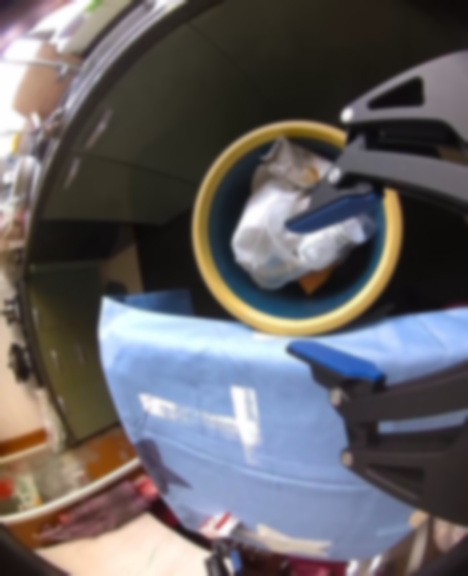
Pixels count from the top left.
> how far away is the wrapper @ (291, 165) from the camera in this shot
20.9 centimetres
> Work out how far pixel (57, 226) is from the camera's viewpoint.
66.9 centimetres
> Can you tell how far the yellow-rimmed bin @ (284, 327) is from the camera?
21.6 centimetres
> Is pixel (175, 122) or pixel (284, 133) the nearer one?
pixel (284, 133)
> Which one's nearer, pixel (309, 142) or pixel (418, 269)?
pixel (309, 142)
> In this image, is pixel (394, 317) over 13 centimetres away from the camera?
yes
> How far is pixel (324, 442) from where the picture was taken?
16.2 centimetres
